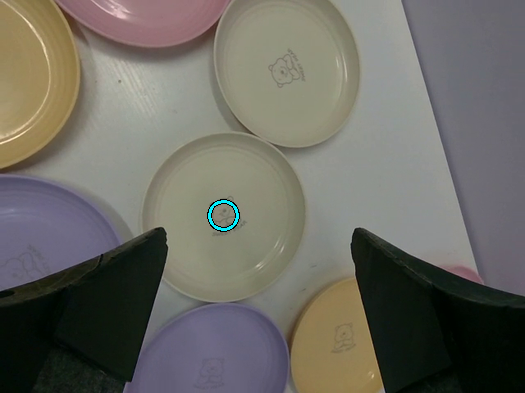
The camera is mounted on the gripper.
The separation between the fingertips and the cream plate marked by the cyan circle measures 0.24 metres.
